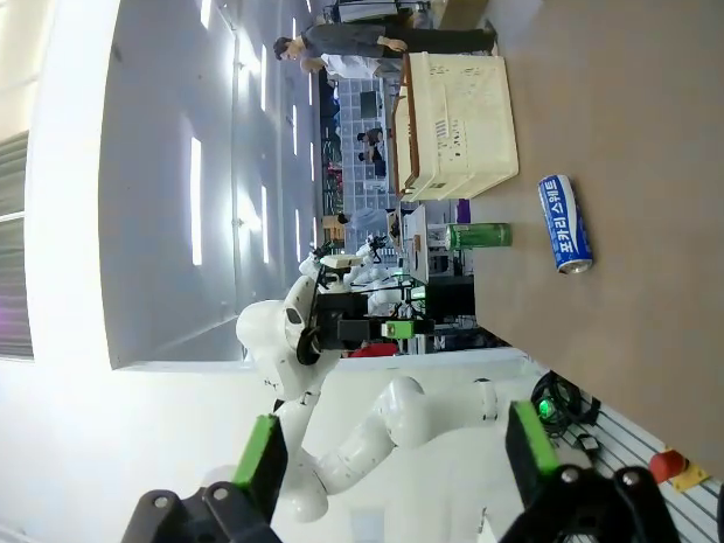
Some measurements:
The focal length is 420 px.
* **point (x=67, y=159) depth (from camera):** 192 cm
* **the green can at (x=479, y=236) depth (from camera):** 82 cm
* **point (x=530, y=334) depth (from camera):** 74 cm
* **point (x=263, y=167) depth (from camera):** 507 cm
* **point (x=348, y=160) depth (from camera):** 653 cm
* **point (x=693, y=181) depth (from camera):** 30 cm
